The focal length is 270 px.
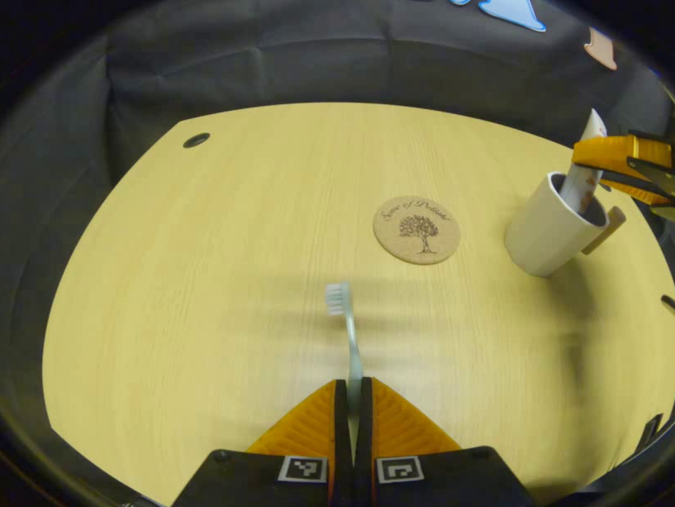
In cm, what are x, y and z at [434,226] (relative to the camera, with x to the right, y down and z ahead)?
(10.5, -3.5, 27.4)

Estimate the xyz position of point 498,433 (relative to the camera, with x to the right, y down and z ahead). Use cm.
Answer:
(14.1, 17.7, 14.7)

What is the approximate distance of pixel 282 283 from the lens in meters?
0.245

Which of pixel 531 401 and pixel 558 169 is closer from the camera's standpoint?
pixel 531 401

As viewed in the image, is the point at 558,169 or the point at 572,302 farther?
the point at 558,169

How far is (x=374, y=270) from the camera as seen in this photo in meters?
0.249

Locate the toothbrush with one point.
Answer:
[356,363]

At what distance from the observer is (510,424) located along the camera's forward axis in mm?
151

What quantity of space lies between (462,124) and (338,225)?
38.8 centimetres

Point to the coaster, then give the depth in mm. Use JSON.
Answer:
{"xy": [417, 231], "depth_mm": 271}

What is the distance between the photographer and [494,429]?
0.493 feet

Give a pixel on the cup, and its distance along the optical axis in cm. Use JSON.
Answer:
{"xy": [549, 233], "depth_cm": 19.1}

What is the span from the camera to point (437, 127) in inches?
16.31

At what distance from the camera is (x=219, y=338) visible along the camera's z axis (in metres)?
0.213

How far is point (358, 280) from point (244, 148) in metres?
0.325

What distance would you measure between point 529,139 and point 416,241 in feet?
1.562

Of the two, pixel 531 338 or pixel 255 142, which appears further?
pixel 255 142

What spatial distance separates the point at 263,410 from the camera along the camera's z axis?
173 mm

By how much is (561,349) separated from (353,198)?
310 mm

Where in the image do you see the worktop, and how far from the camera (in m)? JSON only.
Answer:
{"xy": [196, 303], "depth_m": 0.234}

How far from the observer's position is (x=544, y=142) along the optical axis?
0.420 metres
